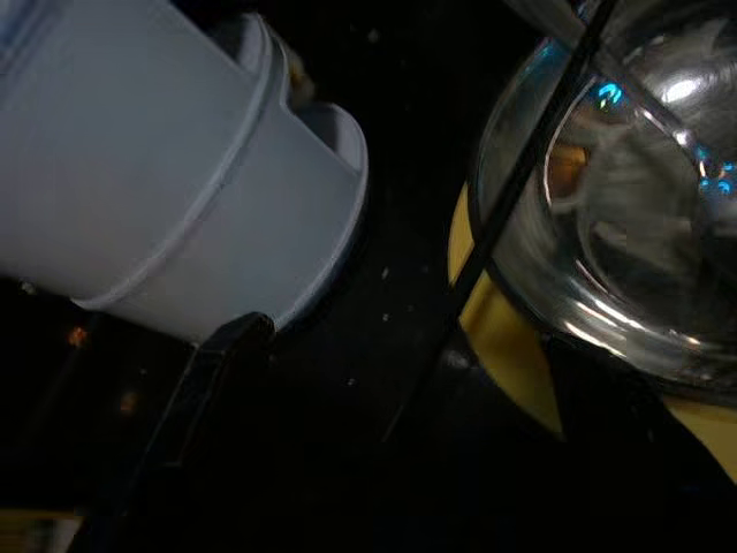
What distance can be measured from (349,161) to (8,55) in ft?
0.68

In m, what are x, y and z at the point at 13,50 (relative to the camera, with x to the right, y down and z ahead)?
(-0.120, -0.074, 0.154)

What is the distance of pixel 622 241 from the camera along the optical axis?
0.515 ft

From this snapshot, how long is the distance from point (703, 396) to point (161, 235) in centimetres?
22.4

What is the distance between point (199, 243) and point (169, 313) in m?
0.06

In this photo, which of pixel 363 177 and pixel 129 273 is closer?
pixel 129 273

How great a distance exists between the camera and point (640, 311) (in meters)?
0.14

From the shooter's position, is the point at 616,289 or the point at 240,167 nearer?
the point at 616,289

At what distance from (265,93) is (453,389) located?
182mm

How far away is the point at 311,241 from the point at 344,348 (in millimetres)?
69

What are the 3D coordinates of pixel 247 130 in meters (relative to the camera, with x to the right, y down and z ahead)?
(-0.065, -0.073, 0.237)

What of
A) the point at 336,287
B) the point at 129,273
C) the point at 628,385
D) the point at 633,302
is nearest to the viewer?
the point at 628,385

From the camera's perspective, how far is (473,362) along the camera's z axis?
0.23 m

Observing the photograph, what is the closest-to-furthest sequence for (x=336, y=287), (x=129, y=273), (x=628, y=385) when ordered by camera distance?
1. (x=628, y=385)
2. (x=129, y=273)
3. (x=336, y=287)

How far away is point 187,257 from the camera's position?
238 mm

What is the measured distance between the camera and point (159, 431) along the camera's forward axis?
0.07 meters

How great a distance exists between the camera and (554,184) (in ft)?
0.54

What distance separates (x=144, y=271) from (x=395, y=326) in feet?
0.45

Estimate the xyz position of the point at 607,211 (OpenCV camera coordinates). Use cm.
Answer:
(8.1, -2.1, 16.0)

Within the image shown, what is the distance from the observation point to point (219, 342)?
0.294 feet

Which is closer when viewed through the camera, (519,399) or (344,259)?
(519,399)

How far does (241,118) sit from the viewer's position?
23.6cm

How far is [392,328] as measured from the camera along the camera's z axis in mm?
270
